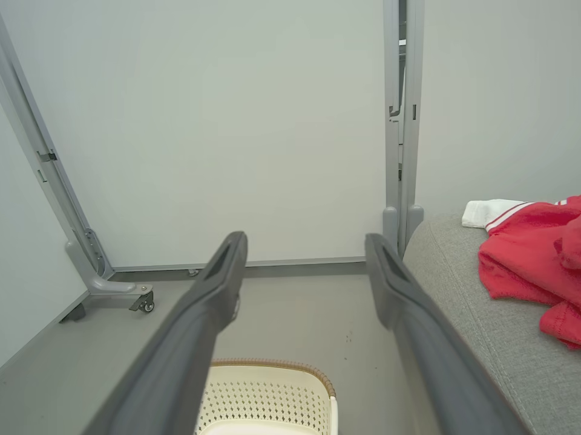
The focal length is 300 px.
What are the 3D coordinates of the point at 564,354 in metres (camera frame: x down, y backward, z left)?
(0.119, -0.245, -0.237)

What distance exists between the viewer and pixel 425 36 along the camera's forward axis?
64.0 centimetres

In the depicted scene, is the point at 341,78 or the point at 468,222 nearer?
the point at 468,222

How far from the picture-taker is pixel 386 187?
0.796 metres

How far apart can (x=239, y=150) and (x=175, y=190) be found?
24.0cm

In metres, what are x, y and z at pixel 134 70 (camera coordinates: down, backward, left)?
(-0.376, -0.752, 0.399)

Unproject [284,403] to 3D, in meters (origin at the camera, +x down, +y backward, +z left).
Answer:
(0.339, -0.535, 0.012)

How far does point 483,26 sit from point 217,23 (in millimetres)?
590

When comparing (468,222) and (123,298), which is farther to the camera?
(123,298)

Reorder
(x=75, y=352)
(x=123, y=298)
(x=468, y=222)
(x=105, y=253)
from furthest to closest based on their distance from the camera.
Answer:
(x=105, y=253) → (x=123, y=298) → (x=75, y=352) → (x=468, y=222)

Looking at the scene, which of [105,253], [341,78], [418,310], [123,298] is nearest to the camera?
[418,310]

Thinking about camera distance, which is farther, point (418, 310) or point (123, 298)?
point (123, 298)

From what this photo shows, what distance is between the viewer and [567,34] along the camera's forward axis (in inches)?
23.31

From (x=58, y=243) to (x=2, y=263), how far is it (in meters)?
0.151

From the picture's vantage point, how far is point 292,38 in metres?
0.678

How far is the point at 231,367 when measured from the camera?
0.529m

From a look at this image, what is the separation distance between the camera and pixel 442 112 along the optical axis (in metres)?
0.697

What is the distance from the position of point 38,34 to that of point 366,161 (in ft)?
2.989

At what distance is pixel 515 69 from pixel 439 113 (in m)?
0.178

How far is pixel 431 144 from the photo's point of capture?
28.79 inches

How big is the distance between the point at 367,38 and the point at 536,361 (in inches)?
26.41

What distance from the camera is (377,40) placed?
0.658 meters

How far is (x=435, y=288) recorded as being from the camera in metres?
0.407
